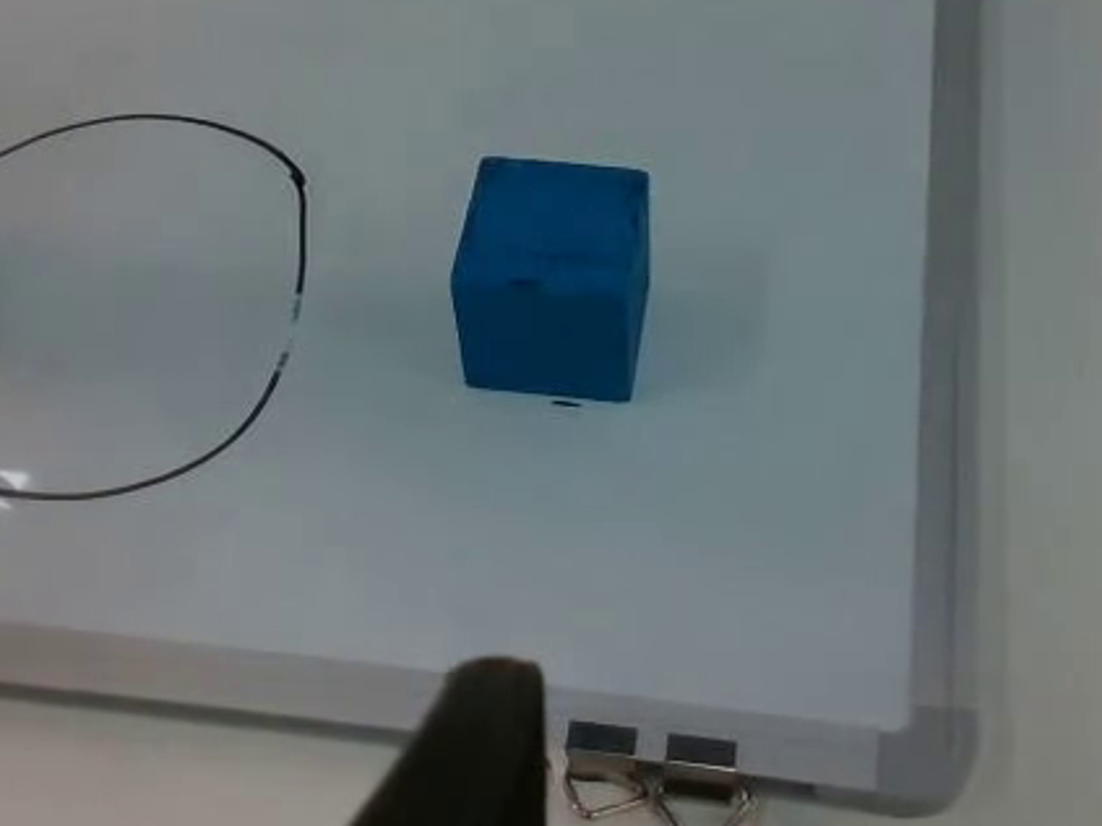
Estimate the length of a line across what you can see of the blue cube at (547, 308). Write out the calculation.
Physical size ~ 6.7 cm
Endpoints: (539, 394), (561, 163)
Size in the image = sqrt((561 - 539)**2 + (394 - 163)**2) = 232 px
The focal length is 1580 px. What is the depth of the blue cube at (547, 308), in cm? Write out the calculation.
Distance = focal length * physical size / size in the image = 1580 * 6.7 / 232 = 45.6 cm
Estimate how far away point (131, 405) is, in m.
0.471
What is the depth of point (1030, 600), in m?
0.424
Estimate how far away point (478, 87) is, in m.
0.555
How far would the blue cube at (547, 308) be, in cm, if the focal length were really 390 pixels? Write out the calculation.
Distance = focal length * physical size / size in the image = 390 * 6.7 / 232 = 11.3 cm
